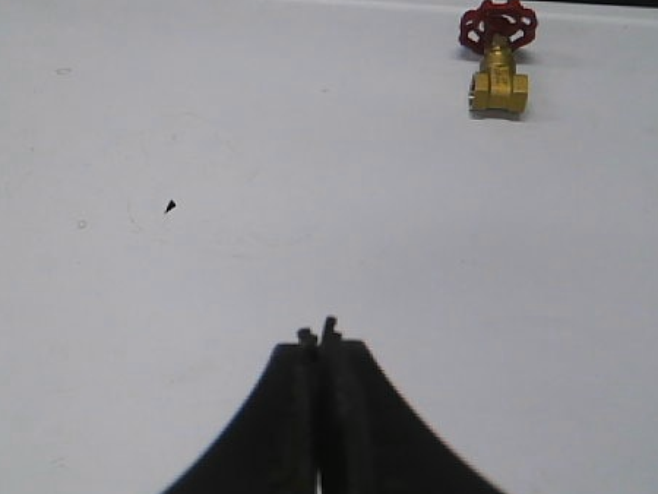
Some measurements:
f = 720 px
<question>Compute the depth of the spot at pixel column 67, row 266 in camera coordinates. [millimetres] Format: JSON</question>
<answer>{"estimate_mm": 401}</answer>
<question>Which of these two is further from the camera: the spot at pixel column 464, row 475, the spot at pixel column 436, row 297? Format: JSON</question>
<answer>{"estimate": "spot at pixel column 436, row 297"}</answer>
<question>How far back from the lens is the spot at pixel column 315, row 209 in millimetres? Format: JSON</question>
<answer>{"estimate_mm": 430}</answer>
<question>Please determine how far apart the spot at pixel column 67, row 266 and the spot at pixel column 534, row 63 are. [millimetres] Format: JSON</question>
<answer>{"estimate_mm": 342}</answer>
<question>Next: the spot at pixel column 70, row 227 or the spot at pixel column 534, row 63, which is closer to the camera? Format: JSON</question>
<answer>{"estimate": "spot at pixel column 70, row 227"}</answer>
